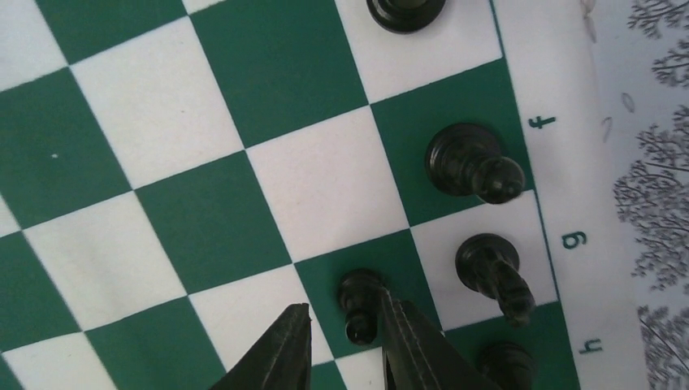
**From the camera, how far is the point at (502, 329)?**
11.1 centimeters

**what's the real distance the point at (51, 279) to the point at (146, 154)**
5.5 centimeters

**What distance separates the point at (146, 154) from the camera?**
10.0 centimeters

